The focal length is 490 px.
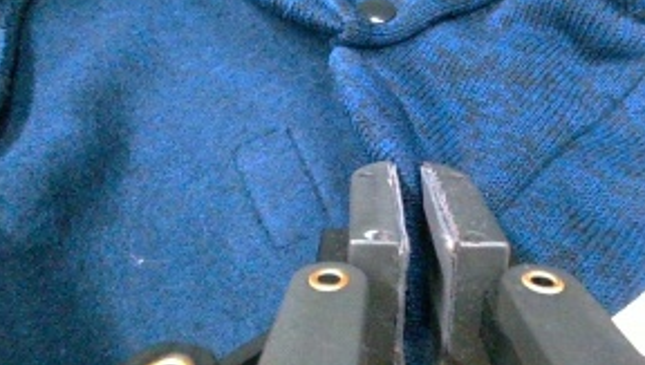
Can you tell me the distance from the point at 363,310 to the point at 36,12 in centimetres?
16.9

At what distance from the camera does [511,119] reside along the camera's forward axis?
0.372 feet

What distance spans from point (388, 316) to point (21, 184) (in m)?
0.097

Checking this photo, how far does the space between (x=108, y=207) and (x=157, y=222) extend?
1.5cm

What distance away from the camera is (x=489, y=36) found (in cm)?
13.3

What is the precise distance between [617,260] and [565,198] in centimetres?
1.6

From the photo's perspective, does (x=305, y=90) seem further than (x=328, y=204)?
Yes

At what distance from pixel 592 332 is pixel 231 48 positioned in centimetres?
13.6

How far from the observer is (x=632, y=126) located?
4.33 inches

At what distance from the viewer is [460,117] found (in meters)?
0.117

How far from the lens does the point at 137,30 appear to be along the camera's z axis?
167 mm

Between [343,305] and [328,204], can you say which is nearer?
[343,305]

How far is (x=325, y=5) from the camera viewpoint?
0.446 feet

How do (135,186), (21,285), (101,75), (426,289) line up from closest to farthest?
(426,289) → (21,285) → (135,186) → (101,75)

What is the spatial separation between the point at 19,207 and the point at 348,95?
82mm

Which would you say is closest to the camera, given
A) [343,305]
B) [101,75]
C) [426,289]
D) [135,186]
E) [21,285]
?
[343,305]

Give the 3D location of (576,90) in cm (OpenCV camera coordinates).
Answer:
(6.4, -2.3, 11.6)

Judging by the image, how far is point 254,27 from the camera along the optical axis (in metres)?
0.161

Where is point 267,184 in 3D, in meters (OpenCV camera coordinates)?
(-0.014, 0.001, 0.128)

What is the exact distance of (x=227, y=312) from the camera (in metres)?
0.107

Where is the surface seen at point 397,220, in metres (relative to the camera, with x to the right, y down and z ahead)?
(0.012, 0.006, 0.079)

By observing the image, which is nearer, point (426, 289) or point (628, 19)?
point (426, 289)

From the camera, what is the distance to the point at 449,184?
0.286 ft
